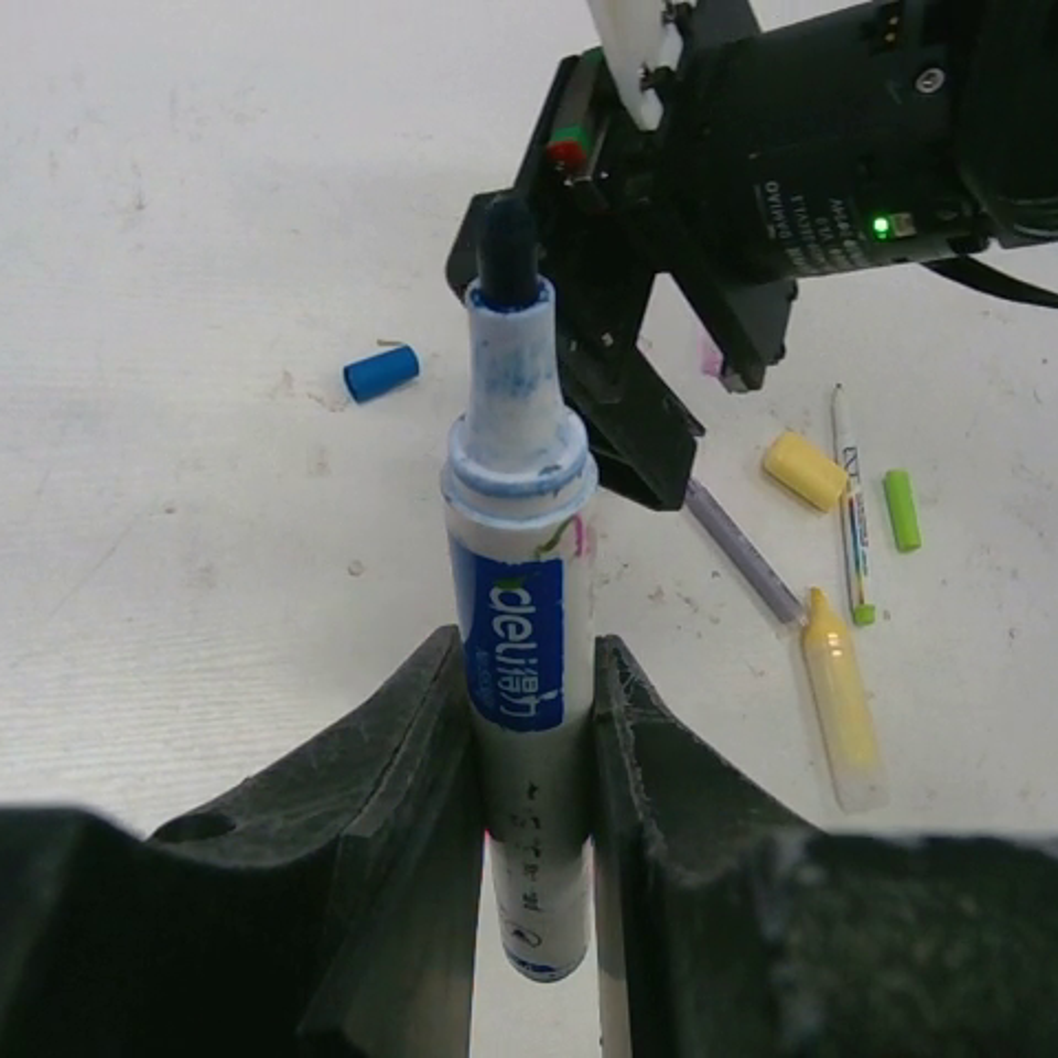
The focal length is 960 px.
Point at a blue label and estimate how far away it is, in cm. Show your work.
Location: (512, 616)
Edge pixels: (463, 635), (563, 635)
Span in the image = 563 - 463 = 100 px
Physical span ~ 1.0 cm
Depth = focal length * physical span / span in the image = 960 * 1.0 / 100 = 9.6 cm
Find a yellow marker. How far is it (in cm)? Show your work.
Location: (856, 761)
Edge pixels: (814, 589), (866, 810)
Span in the image = sqrt((866 - 814)**2 + (810 - 589)**2) = 227 px
Physical span ~ 10.3 cm
Depth = focal length * physical span / span in the image = 960 * 10.3 / 227 = 43.6 cm
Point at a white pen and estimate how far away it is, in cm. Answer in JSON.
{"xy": [843, 417], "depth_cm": 50.2}
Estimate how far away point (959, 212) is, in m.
0.193
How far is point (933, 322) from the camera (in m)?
0.555
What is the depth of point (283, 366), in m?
0.417
